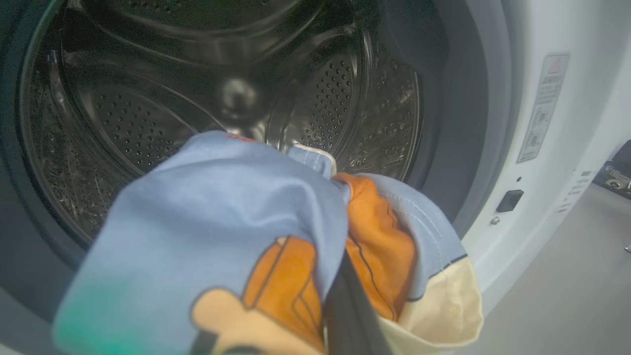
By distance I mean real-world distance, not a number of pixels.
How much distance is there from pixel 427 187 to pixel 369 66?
0.319m

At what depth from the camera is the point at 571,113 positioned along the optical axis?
0.571 ft

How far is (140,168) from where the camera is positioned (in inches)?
17.49

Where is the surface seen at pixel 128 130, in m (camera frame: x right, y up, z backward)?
(-0.314, 0.101, -0.408)

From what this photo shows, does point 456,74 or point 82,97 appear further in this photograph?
point 82,97

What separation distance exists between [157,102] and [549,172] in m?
0.522

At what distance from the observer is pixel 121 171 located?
42.4 cm

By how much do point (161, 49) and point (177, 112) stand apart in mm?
98

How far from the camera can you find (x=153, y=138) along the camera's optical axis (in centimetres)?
42.9

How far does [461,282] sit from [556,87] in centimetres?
15.9

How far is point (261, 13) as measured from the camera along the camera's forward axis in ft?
1.167

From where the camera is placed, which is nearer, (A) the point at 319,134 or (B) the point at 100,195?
(B) the point at 100,195

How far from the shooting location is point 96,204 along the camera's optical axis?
0.343m

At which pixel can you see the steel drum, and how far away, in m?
(148,124), 0.413 m

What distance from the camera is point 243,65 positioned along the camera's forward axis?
0.396 metres

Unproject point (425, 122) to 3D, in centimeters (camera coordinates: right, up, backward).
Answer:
(10.4, 6.2, -22.2)

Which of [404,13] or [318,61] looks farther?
[318,61]

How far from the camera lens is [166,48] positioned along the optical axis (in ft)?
1.163
